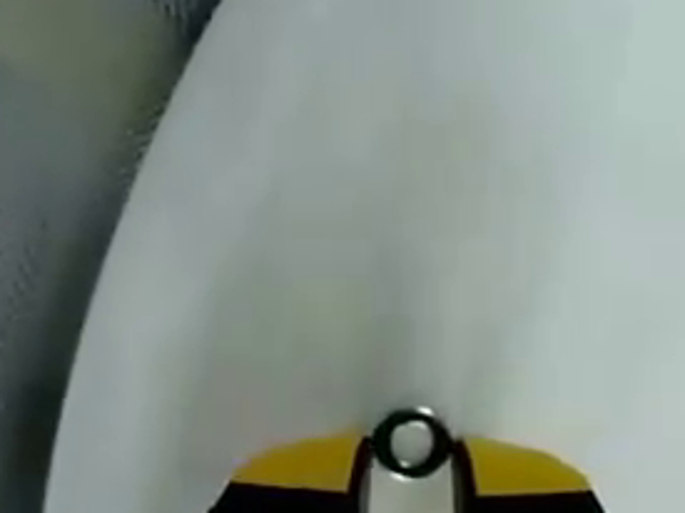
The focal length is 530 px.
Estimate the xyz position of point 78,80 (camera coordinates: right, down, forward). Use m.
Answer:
(-0.075, -0.047, 0.130)

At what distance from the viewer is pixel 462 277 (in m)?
0.130

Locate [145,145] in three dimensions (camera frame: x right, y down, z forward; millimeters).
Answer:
(-62, -33, 154)

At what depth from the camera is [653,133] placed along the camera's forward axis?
0.420 feet

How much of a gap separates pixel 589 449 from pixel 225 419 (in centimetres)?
9.5

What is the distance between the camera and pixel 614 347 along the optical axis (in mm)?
123

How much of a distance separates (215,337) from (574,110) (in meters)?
0.114

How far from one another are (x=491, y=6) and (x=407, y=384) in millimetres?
108

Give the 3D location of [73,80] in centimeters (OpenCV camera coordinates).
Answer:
(-7.7, -4.7, 12.9)

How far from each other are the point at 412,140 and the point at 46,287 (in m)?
0.119

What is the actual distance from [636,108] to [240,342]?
12.7 centimetres

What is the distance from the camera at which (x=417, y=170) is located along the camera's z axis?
0.439 feet

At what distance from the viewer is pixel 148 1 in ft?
0.450

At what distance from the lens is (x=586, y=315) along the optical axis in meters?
0.125

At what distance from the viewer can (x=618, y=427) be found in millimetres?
121

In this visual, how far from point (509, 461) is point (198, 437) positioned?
8.0 centimetres

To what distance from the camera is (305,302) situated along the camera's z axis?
13.3cm

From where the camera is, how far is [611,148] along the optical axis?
0.129 metres
